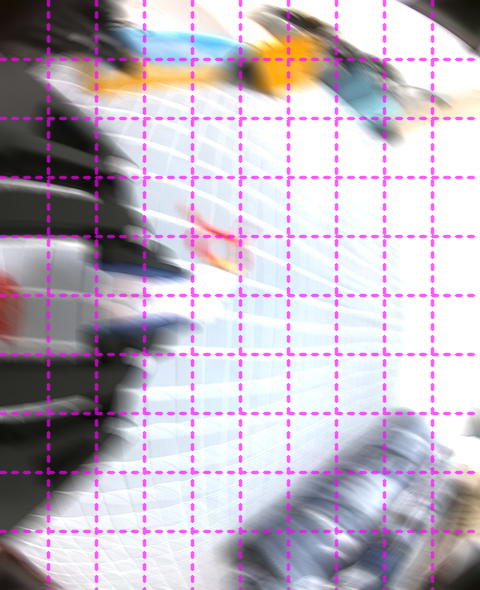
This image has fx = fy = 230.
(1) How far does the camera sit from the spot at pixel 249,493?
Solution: about 29.8 cm
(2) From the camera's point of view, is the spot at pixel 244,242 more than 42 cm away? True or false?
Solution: false
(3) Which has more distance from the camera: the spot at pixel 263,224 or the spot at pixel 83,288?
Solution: the spot at pixel 263,224
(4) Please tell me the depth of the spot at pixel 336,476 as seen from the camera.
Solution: about 44.0 cm
